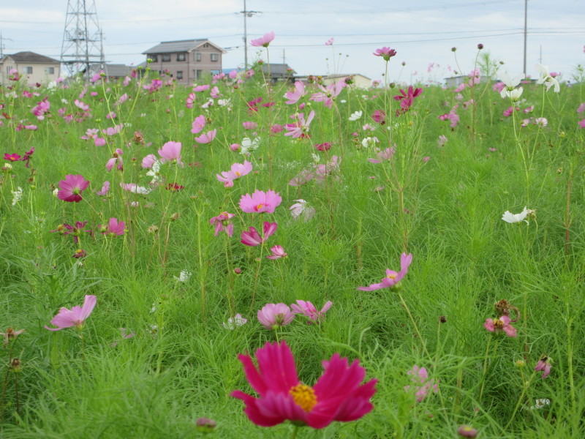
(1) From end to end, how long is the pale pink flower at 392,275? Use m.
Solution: It's about 0.070 metres long.
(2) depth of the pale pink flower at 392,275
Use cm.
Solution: Its depth is about 99.2 centimetres.
